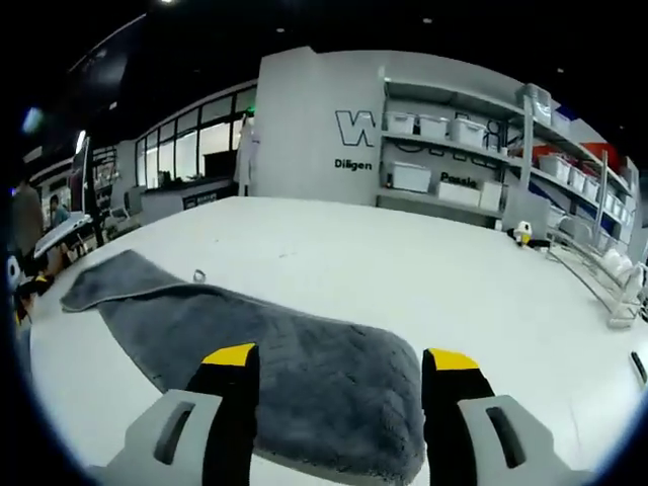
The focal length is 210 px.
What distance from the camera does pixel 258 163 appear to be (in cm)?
254.0

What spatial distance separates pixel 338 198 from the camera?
2634 millimetres

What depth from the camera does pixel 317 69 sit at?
78.58 inches

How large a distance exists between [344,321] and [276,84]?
3074 mm

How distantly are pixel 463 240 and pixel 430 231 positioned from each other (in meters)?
0.113

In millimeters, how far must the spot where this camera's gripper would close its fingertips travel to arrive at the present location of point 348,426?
73

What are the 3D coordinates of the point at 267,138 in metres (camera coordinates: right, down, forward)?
(-0.879, -1.485, 2.407)

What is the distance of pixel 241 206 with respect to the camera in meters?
0.879

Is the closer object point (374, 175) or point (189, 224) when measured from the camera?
point (189, 224)

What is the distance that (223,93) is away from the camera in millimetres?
2739

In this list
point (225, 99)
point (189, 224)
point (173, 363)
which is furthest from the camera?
point (225, 99)

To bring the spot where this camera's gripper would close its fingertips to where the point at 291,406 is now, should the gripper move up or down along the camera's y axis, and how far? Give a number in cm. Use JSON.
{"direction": "down", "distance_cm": 6.7}

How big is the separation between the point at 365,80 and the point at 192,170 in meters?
3.904

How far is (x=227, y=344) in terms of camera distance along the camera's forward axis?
18.9 centimetres

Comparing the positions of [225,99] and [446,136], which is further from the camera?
[225,99]

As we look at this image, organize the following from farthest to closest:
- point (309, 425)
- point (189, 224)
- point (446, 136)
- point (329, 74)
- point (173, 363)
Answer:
point (329, 74), point (446, 136), point (189, 224), point (173, 363), point (309, 425)

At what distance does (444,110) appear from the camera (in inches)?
73.58

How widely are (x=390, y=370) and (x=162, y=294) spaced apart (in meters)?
0.316

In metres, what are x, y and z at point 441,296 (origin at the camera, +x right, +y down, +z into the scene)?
(0.175, 0.072, 0.318)

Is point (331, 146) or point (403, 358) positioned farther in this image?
point (331, 146)

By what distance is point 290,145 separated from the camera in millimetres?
2438

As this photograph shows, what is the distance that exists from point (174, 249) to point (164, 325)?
0.324 meters

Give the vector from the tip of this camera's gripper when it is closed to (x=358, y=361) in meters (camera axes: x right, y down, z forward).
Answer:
(0.011, 0.049, 0.056)

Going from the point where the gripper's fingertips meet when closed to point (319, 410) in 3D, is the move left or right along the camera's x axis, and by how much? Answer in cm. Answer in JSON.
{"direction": "left", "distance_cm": 2.4}

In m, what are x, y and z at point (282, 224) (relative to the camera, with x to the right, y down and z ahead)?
(-0.160, -0.086, 0.637)

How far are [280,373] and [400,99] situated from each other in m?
2.723

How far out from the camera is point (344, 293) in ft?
1.058
